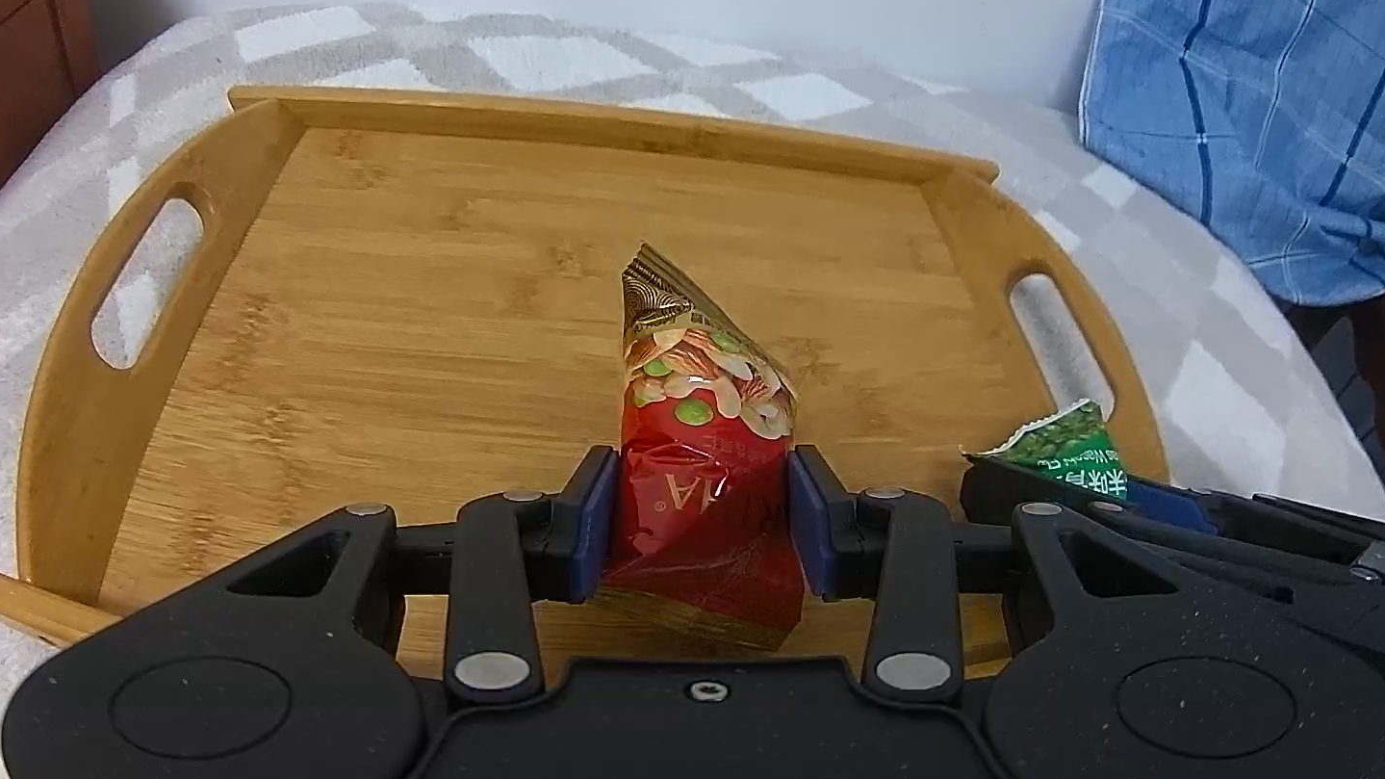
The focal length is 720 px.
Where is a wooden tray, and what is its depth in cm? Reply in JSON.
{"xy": [392, 314], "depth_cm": 22.7}
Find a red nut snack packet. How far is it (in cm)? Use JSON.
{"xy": [702, 558], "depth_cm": 13.3}
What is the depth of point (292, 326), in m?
0.213
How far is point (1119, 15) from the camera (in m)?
0.500
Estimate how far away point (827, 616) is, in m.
0.176
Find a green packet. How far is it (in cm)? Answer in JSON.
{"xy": [1065, 445], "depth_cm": 19.0}
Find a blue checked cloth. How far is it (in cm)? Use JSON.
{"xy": [1285, 58], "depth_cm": 48.3}
